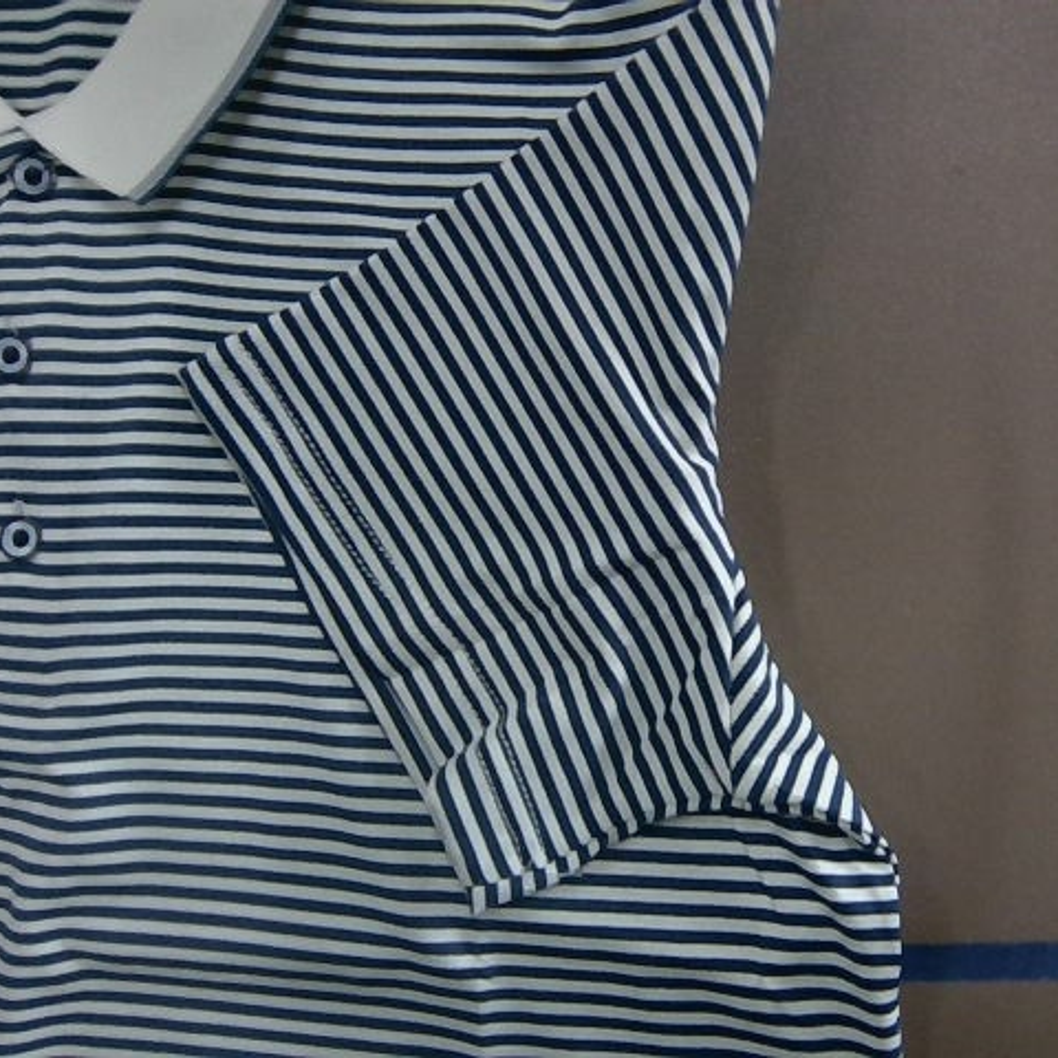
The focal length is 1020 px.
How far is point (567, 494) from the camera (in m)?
0.263
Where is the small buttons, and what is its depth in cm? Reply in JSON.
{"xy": [18, 355], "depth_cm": 28.0}
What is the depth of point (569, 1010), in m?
0.259
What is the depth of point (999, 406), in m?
0.262
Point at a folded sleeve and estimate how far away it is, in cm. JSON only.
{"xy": [508, 510], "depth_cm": 26.6}
